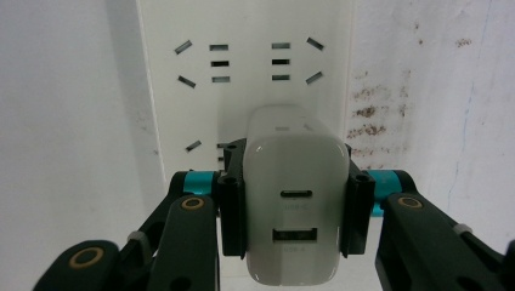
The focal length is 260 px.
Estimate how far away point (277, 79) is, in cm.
11.2
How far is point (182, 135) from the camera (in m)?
0.12
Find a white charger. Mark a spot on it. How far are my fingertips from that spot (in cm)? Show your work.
Where the fingertips would meet: pixel (277, 165), depth ~ 11.2 cm
White charger: pixel (295, 158), depth ~ 7.6 cm
Forward = object depth - fingertip depth = 7.6 - 11.2 = -3.6 cm
Right of the fingertips ~ 0.2 cm
Down from the fingertips ~ -0.5 cm
Straight-line distance = sqrt(forward**2 + right**2 + down**2) = sqrt((-3.6)**2 + 0.2**2 + (-0.5)**2) = 3.6 cm
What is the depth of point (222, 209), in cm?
8.0
